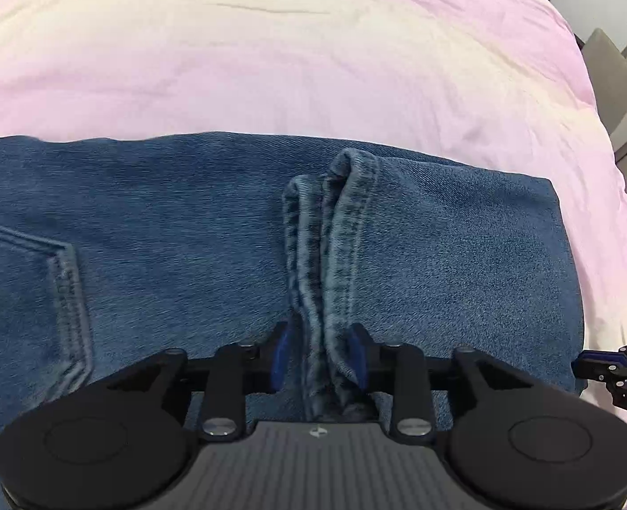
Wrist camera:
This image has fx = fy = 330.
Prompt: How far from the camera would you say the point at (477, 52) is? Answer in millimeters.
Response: 387 millimetres

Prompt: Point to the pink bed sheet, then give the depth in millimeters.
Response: (271, 65), 235 millimetres

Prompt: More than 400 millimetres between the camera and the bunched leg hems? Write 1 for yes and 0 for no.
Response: 0

